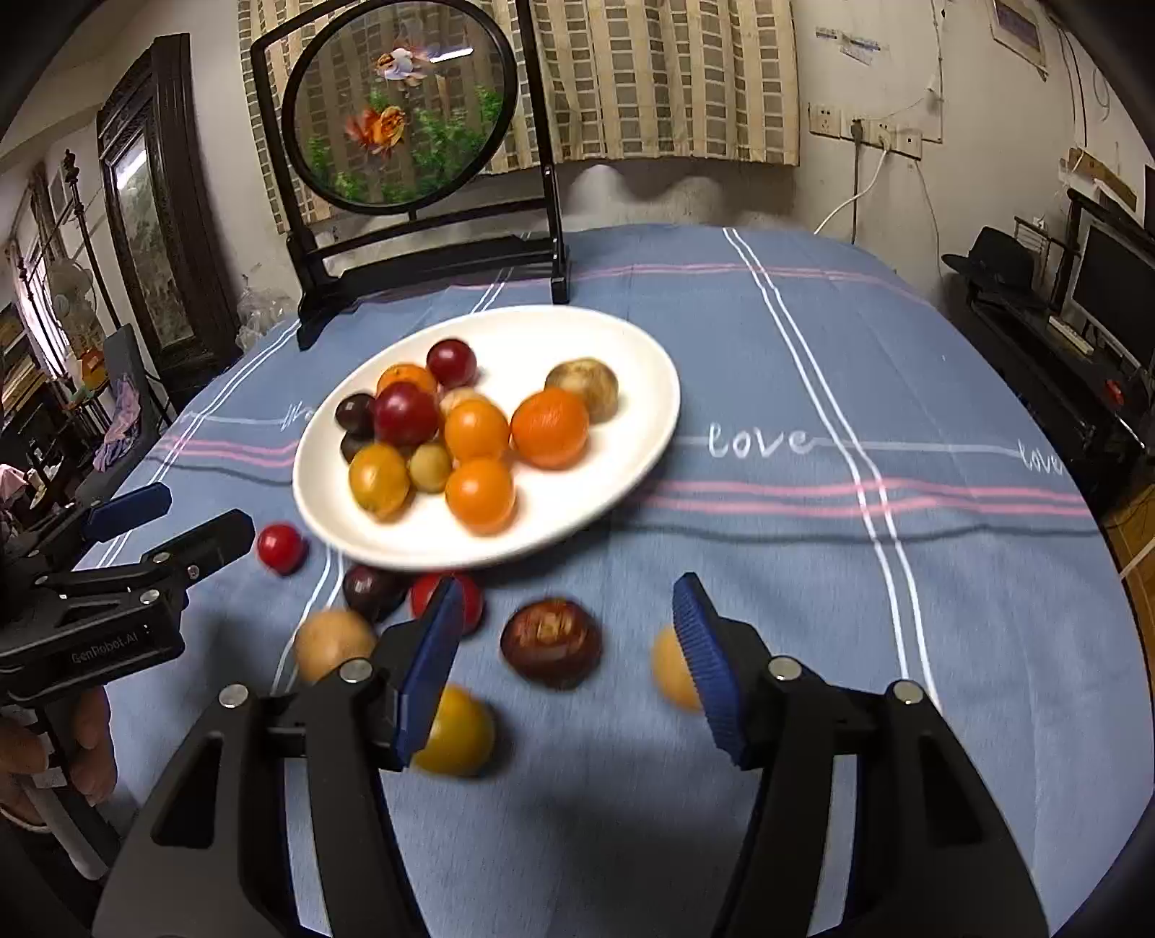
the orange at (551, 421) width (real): 4.3 centimeters
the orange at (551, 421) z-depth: 23.6 centimeters
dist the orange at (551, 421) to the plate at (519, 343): 14.4 centimeters
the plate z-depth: 35.3 centimeters
